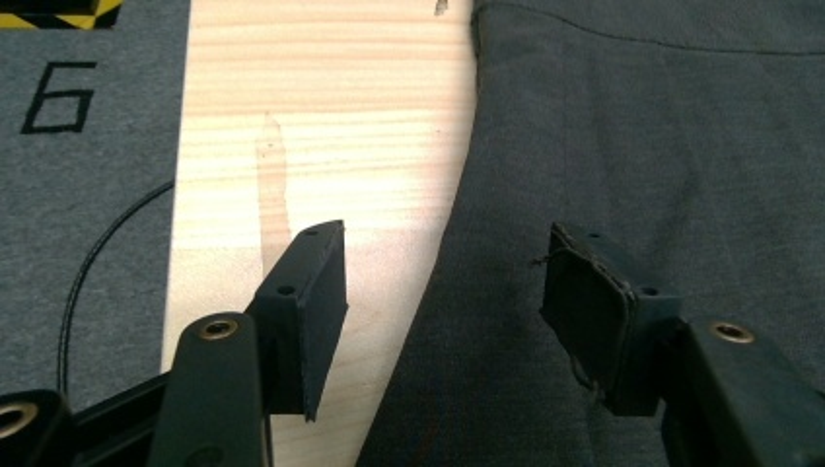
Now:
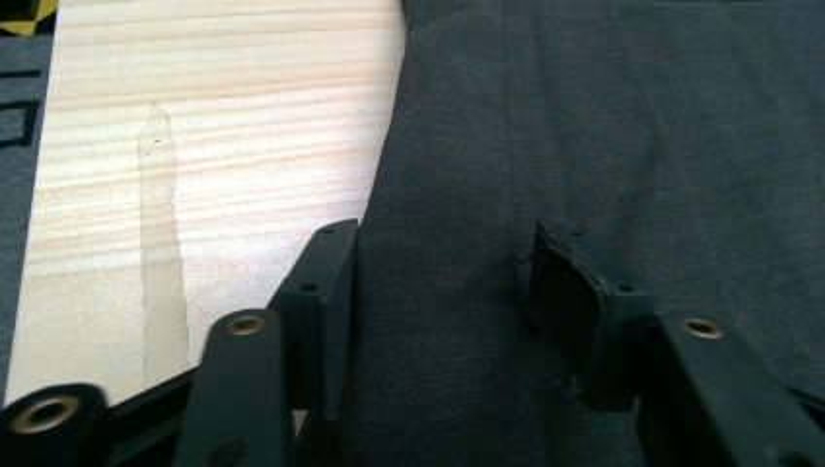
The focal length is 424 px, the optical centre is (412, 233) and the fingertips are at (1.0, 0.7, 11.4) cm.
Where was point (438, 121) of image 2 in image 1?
[511, 148]
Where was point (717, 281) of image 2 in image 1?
[738, 298]
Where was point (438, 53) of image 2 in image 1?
[511, 90]
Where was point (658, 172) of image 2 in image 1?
[692, 202]
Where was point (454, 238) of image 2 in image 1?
[520, 244]
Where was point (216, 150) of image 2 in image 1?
[319, 157]
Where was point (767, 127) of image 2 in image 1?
[792, 170]
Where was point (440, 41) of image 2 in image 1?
[513, 80]
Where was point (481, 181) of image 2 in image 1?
[542, 200]
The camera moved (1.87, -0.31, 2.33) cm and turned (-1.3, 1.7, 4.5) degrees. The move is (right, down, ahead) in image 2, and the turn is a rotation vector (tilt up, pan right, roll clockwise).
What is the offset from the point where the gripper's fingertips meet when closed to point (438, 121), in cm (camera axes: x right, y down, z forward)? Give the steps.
Same point in image 1: (511, 148)
Lens distortion: small
Corrected for the turn = (511, 148) rotated by (1.3, -1.7, -4.5) degrees = (491, 131)
Parallax in x = 491 − 438 = 53 px
Pixels from centre = 491 − 412 = 79 px
Depth = (focal length × move right − pixels from centre × move ahead) / parallax = (424 × 1.87 − 79 × 2.33) / 53 = (792.88 − 184.07) / 53 = 608.81 / 53 = 11.5 cm
Right of the camera = (x − centre x) × depth / focal length = (438 − 412) × 11.5 / 424 = 0.7 cm
Down from the camera = (y − centre y) × depth / focal length = (121 − 233) × 11.5 / 424 = -3.0 cm
From the fingertips = (right, down, depth) − fingertips = (0.7, -3.0, 11.5) − (1.0, 0.7, 11.4) = (-0.3, -3.7, 0.1) cm
Would closing now pinch that exact spot? no
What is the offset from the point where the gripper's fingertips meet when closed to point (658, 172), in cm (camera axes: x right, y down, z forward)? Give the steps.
Same point in image 1: (692, 202)
Lens distortion: small
Corrected for the turn = (692, 202) rotated by (1.3, -1.7, -4.5) degrees = (671, 172)
Parallax in x = 671 − 658 = 13 px
Pixels from centre = 671 − 412 = 259 px
Depth = (focal length × move right − pixels from centre × move ahead) / parallax = (424 × 1.87 − 259 × 2.33) / 13 = (792.88 − 603.47) / 13 = 189.41 / 13 = 14.6 cm
Right of the camera = (x − centre x) × depth / focal length = (658 − 412) × 14.6 / 424 = 8.5 cm
Down from the camera = (y − centre y) × depth / focal length = (172 − 233) × 14.6 / 424 = -2.1 cm
From the fingertips = (right, down, depth) − fingertips = (8.5, -2.1, 14.6) − (1.0, 0.7, 11.4) = (7.5, -2.8, 3.2) cm
Would closing now pinch that exact spot? no
